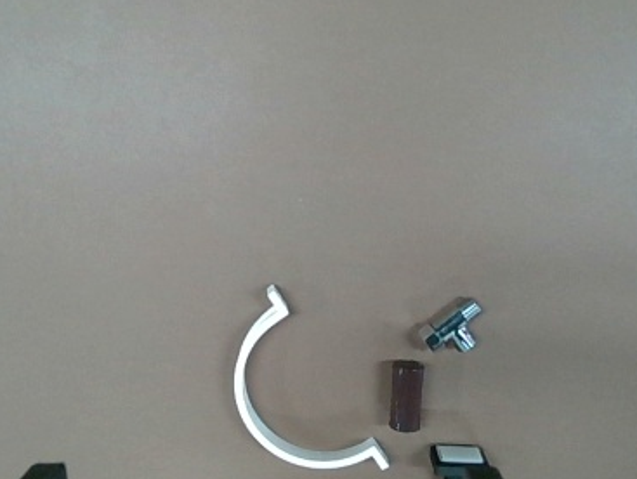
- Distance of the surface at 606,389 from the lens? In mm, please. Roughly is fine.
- Roughly 640 mm
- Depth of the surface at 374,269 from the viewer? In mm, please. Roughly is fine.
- Roughly 623 mm
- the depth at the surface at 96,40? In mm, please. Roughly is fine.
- Roughly 595 mm
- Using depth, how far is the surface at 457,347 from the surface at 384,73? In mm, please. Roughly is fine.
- Roughly 257 mm
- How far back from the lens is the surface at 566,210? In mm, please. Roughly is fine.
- Roughly 619 mm
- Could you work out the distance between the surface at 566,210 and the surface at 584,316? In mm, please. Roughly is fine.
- Roughly 102 mm
